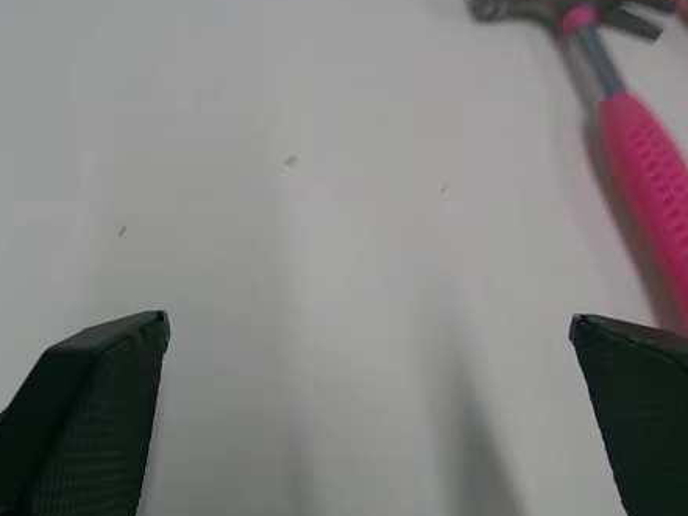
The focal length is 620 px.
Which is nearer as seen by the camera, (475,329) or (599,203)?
(475,329)

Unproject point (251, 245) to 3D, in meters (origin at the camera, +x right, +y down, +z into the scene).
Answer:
(-0.022, -0.003, 0.144)

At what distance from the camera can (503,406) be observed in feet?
0.419

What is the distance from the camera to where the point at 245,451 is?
115 millimetres

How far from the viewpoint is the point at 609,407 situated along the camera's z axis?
0.306ft

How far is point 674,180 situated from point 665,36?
0.310 ft

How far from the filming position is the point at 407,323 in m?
0.137

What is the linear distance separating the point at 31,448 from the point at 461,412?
0.285 feet

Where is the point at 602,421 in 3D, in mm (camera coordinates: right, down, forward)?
(40, 25, 96)

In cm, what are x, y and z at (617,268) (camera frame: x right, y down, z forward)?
(6.8, 0.3, 15.7)

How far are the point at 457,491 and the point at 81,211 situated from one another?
0.337 ft

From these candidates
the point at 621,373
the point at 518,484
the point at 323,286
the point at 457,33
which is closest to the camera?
the point at 621,373

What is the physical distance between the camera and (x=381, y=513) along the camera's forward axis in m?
0.112

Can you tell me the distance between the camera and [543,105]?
19.3 cm

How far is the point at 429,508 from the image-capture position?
0.373 feet

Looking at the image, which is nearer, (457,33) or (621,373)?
(621,373)

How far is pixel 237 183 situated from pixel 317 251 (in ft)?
0.093

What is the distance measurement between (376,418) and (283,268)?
0.041 meters

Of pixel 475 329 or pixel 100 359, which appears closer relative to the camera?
pixel 100 359

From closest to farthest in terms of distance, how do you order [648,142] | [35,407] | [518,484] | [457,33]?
[35,407] < [518,484] < [648,142] < [457,33]

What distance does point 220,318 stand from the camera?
0.131 m

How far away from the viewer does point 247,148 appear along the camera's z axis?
162 mm

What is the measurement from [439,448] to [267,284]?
0.051 metres
